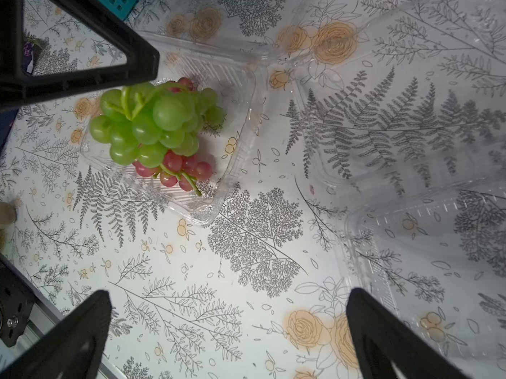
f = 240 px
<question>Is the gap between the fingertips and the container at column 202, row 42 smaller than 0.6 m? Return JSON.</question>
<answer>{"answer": true}</answer>
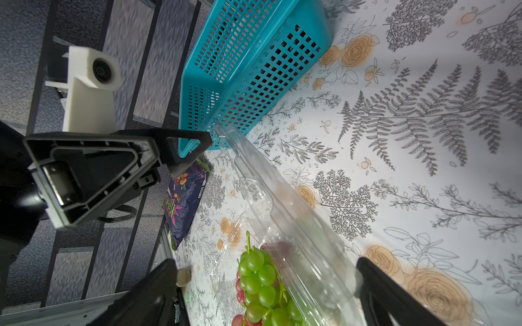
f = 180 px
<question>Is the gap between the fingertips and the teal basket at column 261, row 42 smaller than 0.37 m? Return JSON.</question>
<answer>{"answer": true}</answer>
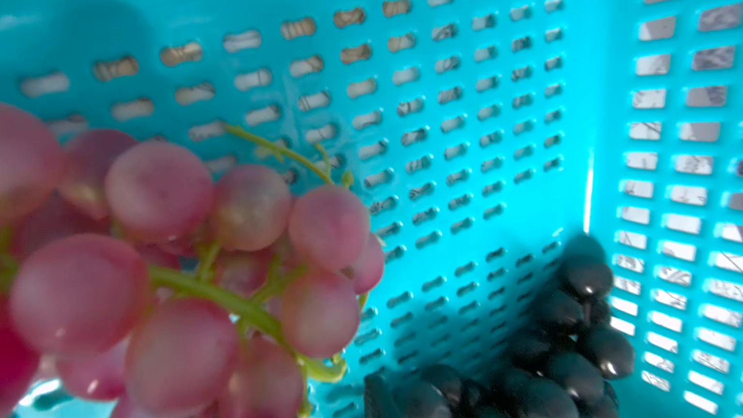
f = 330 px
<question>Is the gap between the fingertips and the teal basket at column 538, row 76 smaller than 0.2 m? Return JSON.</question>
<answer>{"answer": true}</answer>
